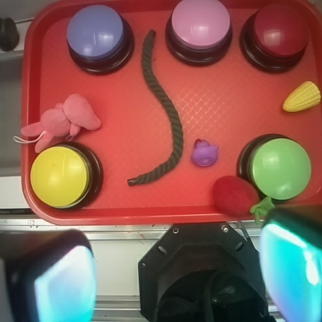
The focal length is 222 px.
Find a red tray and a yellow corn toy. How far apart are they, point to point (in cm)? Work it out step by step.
Red tray: pixel (231, 108), depth ≈ 29.4 cm
Yellow corn toy: pixel (302, 97), depth ≈ 27.5 cm
Difference in the image plane ≈ 8.9 cm
Depth difference = 29.4 − 27.5 = 1.9 cm
Total distance = √(difference in the image plane² + depth difference²) = √(8.9² + 1.9²) = 9.1 cm
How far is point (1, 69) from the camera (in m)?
0.318
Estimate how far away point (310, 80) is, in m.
0.293
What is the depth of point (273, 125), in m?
0.292
